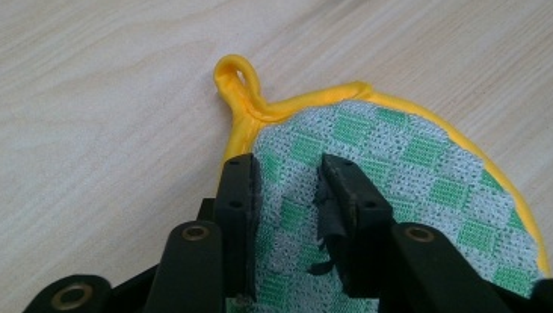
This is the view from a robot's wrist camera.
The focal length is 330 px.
**Work out how much farther the spot at pixel (151, 251) lies from the camera than the spot at pixel (372, 198) does. Answer in metres. A rough figure will do. Use a full sentence.**
Along the optical axis, the spot at pixel (151, 251) is offset behind the spot at pixel (372, 198) by 0.04m.

**Tell me the distance from the viewpoint to the spot at pixel (163, 195). Answer in metres. A rough figure will do. Use a full sentence.**
Looking through the camera, the spot at pixel (163, 195) is about 0.12m away.

**Which of these is closer to the viewer: the checked fabric at (295, 204) or the spot at pixel (153, 18)? Use a full sentence.**
Of the checked fabric at (295, 204) and the spot at pixel (153, 18), the shallower in depth is the checked fabric at (295, 204).

**Are the camera and the spot at pixel (361, 53) separated by more than 0.062m? Answer yes or no.**
yes

**How far back from the spot at pixel (174, 162) is the spot at pixel (399, 73) along the optical axis? Answer in metres. A rough figure will do. Use a full sentence.**
The depth gap between the spot at pixel (174, 162) and the farther spot at pixel (399, 73) is 0.02m.

**What distance separates the spot at pixel (163, 195) from the checked fabric at (295, 204)? Answer in metres. A rough figure will do. Use a full sentence.**
The straight-line distance between the spot at pixel (163, 195) and the checked fabric at (295, 204) is 0.06m.

